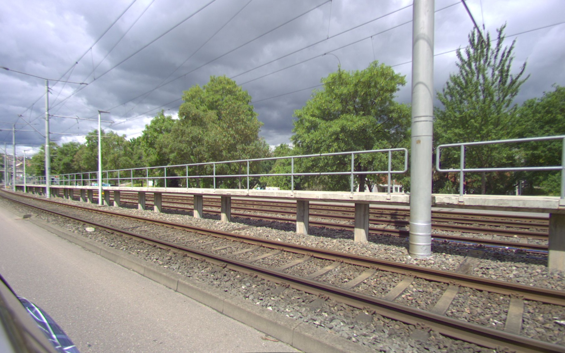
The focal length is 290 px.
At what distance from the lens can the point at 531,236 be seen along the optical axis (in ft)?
21.9

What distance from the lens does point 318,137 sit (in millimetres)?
24910

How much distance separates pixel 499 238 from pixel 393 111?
71.8 ft

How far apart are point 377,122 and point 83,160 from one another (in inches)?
2178

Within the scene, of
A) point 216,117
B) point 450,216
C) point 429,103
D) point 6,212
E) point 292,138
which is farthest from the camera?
point 216,117

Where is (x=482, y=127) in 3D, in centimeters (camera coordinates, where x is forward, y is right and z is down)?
(1929, 1341, -305)

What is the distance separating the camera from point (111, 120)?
30.9 metres

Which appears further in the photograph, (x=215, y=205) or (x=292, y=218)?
(x=215, y=205)

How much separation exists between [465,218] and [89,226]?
12.6 metres

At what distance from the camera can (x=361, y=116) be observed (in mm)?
25128

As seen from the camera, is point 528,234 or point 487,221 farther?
point 487,221

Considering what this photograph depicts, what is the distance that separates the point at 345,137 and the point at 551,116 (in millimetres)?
27748

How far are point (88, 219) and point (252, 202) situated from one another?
8.37m

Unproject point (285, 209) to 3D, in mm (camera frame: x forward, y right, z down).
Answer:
(13583, 352, 1531)

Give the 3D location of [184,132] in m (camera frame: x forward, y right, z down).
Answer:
(29.33, -9.33, -4.19)

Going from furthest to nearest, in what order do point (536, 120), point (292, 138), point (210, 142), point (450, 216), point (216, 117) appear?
point (216, 117) > point (292, 138) > point (210, 142) > point (536, 120) > point (450, 216)

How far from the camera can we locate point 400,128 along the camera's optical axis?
98.4 feet

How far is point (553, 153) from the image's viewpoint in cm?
3184

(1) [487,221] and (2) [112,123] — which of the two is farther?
(2) [112,123]

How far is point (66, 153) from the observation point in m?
67.9

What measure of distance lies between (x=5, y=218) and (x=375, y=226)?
1469cm

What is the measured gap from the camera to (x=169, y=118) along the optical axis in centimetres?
3743

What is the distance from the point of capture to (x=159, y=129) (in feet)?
120
